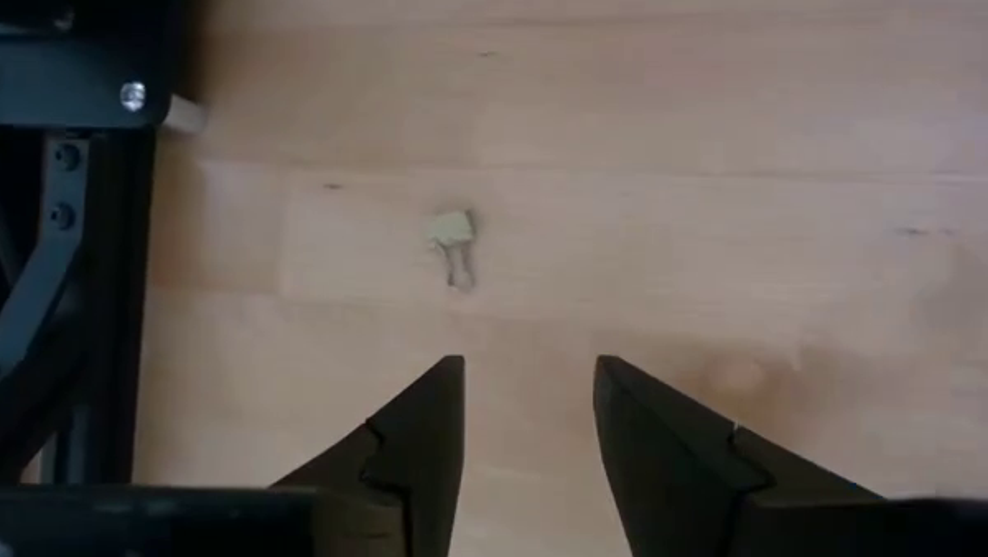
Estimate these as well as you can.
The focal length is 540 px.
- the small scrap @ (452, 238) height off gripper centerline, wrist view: 0.01 metres up
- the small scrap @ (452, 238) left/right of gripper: Left
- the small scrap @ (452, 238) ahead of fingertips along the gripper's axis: 0.07 metres
